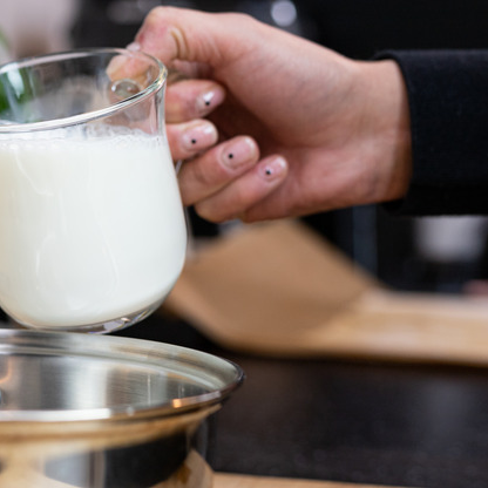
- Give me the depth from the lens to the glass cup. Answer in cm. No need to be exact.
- Approximately 48 cm.
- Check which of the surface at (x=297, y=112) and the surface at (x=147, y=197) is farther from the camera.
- The surface at (x=297, y=112).
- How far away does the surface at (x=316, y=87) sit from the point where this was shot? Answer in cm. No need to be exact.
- Approximately 63 cm.
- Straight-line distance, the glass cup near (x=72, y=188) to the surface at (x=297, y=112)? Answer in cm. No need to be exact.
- Approximately 20 cm.
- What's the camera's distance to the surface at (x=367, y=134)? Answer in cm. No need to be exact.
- Approximately 67 cm.
